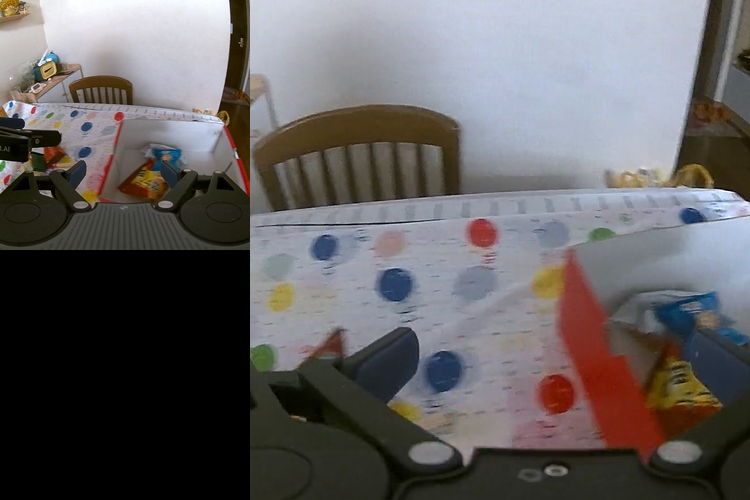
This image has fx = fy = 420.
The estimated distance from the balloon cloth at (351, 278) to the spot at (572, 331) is 258mm.
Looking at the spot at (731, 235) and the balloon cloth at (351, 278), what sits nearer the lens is the spot at (731, 235).
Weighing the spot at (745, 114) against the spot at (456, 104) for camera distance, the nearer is the spot at (456, 104).
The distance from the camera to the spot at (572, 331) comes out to 359mm.
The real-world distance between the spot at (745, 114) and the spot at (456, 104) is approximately 2174mm.
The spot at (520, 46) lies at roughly 1015mm from the camera.
